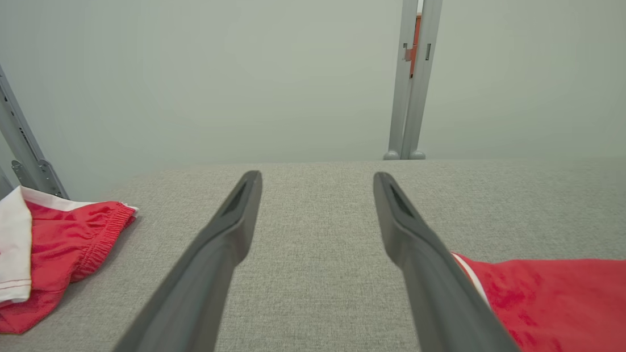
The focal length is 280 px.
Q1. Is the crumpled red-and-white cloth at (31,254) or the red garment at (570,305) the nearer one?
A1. red garment

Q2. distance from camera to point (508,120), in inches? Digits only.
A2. 26.3

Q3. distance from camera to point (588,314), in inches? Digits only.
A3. 6.7

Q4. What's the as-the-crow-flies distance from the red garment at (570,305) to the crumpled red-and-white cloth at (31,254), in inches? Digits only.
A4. 16.2

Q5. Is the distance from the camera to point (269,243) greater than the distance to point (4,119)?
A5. No.

